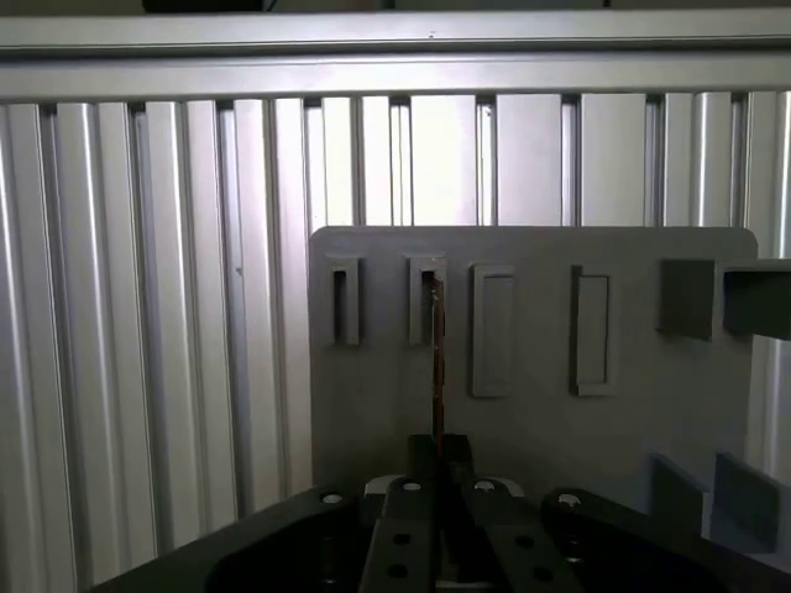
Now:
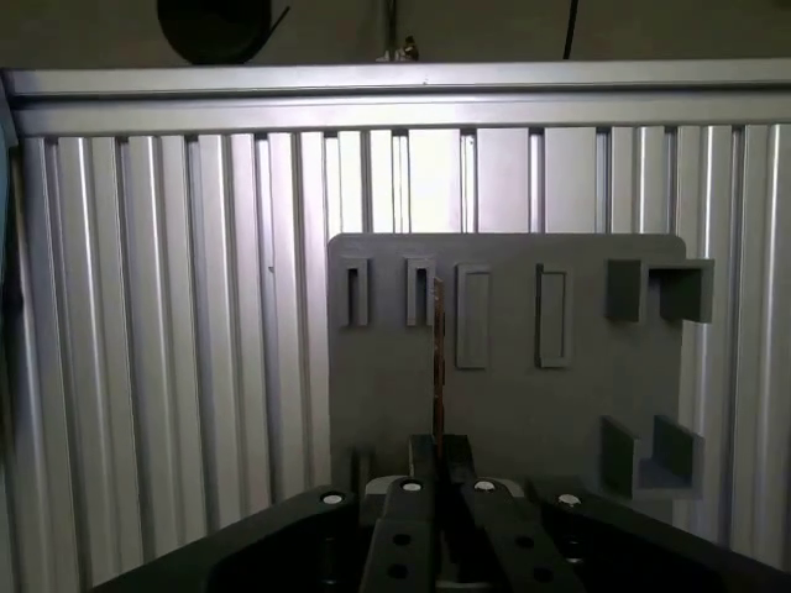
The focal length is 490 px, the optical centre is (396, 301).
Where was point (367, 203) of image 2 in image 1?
[359, 188]
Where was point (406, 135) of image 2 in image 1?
[407, 103]
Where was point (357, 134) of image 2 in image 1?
[346, 101]
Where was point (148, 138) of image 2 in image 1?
[83, 106]
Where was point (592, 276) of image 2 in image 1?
[641, 280]
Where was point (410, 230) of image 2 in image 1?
[413, 222]
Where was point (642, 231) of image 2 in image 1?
[701, 224]
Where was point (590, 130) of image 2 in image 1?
[638, 97]
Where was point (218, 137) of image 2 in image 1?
[171, 105]
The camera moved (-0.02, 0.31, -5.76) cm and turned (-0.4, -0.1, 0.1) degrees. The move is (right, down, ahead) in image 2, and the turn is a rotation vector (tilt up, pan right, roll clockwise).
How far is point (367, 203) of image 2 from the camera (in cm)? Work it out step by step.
In image 1: (359, 188)
Lens distortion: small
With the camera's turn undone = (359, 188) rotated by (0.4, 0.1, -0.1) degrees = (360, 184)
Disparity in y = 184 − 203 = -19 px
Pixels from centre = 184 − 301 = -117 px
Depth = (focal length × move down − pixels from centre × move ahead) / disparity = (490 × 0.31 − (-117) × (-5.76)) / (-19) = (151.9 − 673.92) / (-19) = -522.02 / (-19) = 27.5 cm
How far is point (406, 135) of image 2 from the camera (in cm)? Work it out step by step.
In image 1: (407, 103)
Lens distortion: small
With the camera's turn undone = (407, 103) rotated by (0.4, 0.1, -0.1) degrees = (408, 99)
Disparity in y = 99 − 135 = -36 px
Pixels from centre = 99 − 301 = -202 px
Depth = (focal length × move down − pixels from centre × move ahead) / disparity = (490 × 0.31 − (-202) × (-5.76)) / (-36) = (151.9 − 1163.52) / (-36) = -1011.62 / (-36) = 28.1 cm
